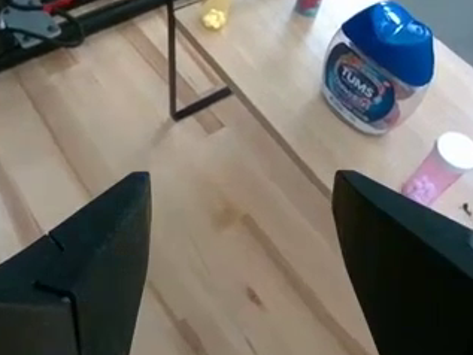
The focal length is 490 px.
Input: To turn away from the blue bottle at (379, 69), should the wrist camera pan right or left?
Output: left
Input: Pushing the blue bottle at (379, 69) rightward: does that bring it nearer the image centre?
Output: no
